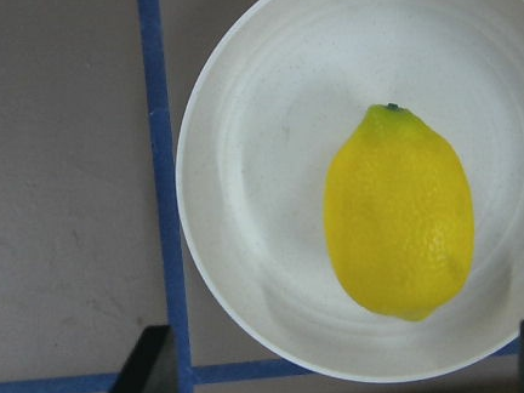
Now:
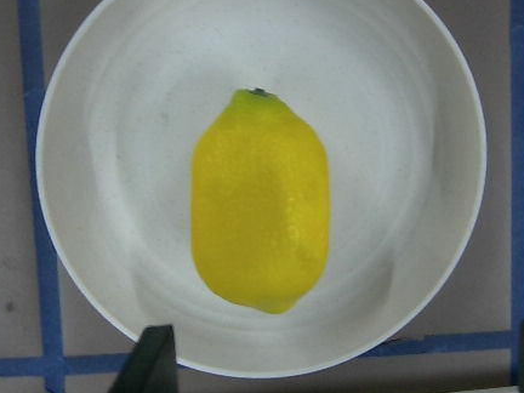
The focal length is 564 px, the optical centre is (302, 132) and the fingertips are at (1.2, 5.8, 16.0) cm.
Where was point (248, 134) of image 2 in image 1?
[395, 151]
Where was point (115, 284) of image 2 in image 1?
[247, 295]
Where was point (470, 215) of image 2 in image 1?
out of view
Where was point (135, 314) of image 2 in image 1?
[268, 324]
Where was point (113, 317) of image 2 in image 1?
[251, 328]
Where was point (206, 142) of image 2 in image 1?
[348, 159]
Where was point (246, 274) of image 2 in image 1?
[399, 286]
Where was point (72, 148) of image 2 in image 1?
[204, 165]
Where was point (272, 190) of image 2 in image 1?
[426, 206]
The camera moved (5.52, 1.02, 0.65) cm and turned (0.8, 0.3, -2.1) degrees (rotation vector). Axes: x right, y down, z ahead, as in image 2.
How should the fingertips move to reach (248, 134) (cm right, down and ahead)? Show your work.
Match in image 1: (395, 151)
Lens distortion: small
With the camera's turn undone = (395, 151) rotated by (-0.8, -0.3, 2.1) degrees = (391, 162)
Parallax in x = 391 - 248 = 143 px
Pixels from centre = 391 - 302 = 89 px
Depth = (focal length * move right - pixels from centre * move ahead) / parallax = (564 * 5.52 - 89 * 0.65) / 143 = (3113.28 - 57.85) / 143 = 3055.43 / 143 = 21.4 cm
Right of the camera = (x - centre x) * depth / focal length = (248 - 302) * 21.4 / 564 = -2.0 cm
Down from the camera = (y - centre y) * depth / focal length = (134 - 132) * 21.4 / 564 = 0.1 cm
From the fingertips = (right, down, depth) - fingertips = (-2.0, 0.1, 21.4) - (1.2, 5.8, 16.0) = (-3.2, -5.7, 5.4) cm
Between the fingers? no
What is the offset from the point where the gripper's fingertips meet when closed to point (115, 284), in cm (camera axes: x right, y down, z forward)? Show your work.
Match in image 1: (247, 295)
Lens distortion: small
With the camera's turn undone = (247, 295) rotated by (-0.8, -0.3, 2.1) degrees = (238, 301)
Parallax in x = 238 - 115 = 123 px
Pixels from centre = 238 - 302 = -64 px
Depth = (focal length * move right - pixels from centre * move ahead) / parallax = (564 * 5.52 - (-64) * 0.65) / 123 = (3113.28 - (-41.6)) / 123 = 3154.88 / 123 = 25.6 cm
Right of the camera = (x - centre x) * depth / focal length = (115 - 302) * 25.6 / 564 = -8.5 cm
Down from the camera = (y - centre y) * depth / focal length = (284 - 132) * 25.6 / 564 = 6.9 cm
From the fingertips = (right, down, depth) - fingertips = (-8.5, 6.9, 25.6) - (1.2, 5.8, 16.0) = (-9.7, 1.1, 9.6) cm
Between the fingers? no
